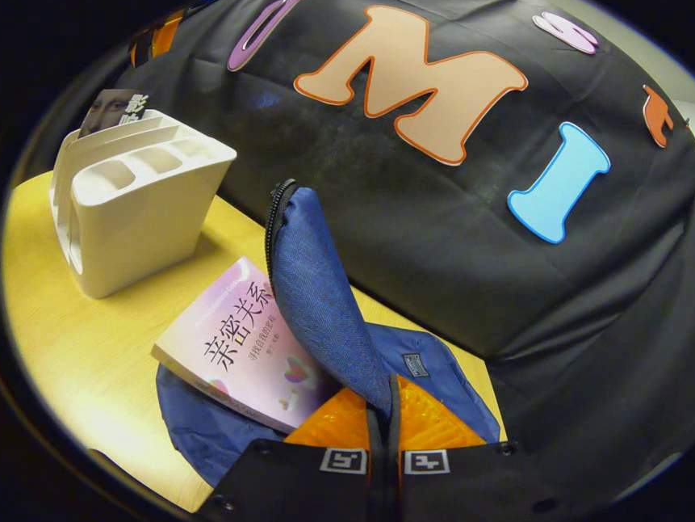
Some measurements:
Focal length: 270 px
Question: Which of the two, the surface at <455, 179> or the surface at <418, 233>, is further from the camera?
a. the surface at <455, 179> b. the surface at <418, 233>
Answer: b

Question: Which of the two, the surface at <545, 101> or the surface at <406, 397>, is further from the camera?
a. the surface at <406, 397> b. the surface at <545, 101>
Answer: b

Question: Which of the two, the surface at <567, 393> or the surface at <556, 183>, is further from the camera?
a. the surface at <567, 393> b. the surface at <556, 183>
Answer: a

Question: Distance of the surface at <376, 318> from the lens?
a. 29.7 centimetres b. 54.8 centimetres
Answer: b

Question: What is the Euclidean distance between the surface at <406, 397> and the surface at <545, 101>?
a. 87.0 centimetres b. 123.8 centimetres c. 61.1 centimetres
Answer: c

